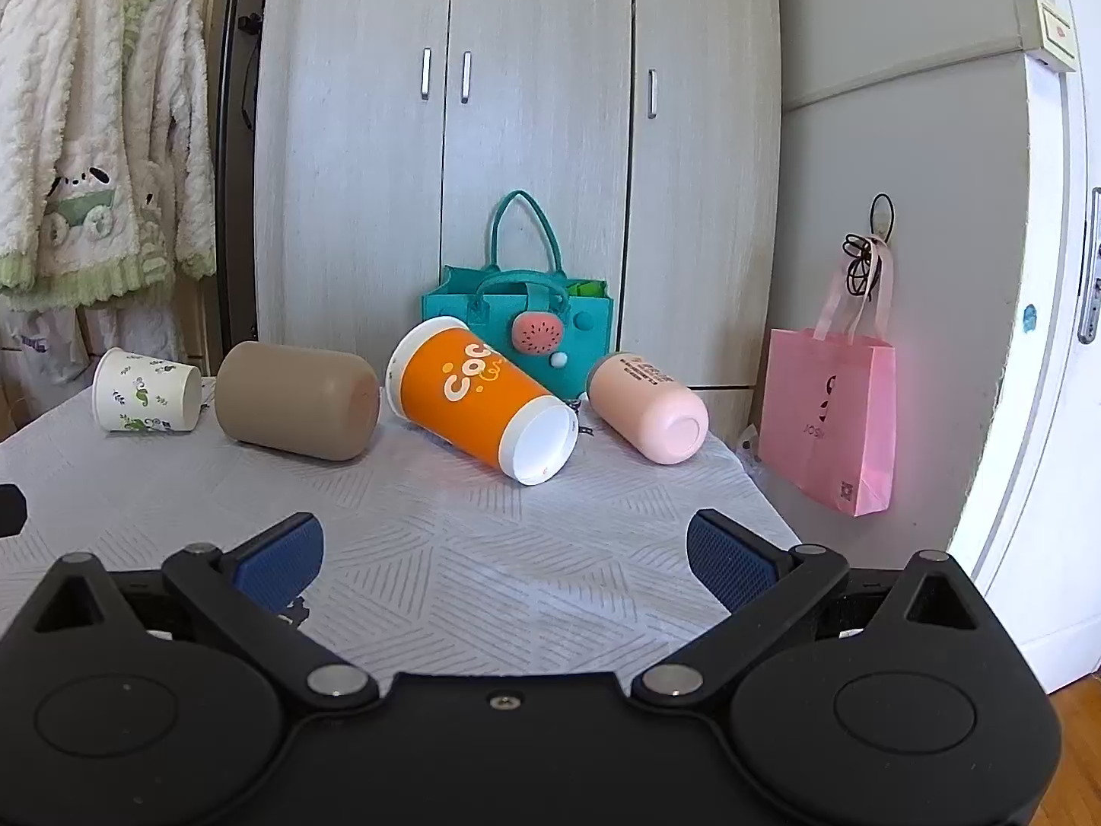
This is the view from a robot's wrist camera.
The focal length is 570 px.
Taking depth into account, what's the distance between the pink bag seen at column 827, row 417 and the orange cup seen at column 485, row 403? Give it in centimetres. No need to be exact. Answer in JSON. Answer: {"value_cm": 69}
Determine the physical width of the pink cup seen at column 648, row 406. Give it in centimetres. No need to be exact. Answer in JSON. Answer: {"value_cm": 6}
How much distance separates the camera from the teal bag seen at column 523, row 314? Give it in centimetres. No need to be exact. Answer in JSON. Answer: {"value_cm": 85}
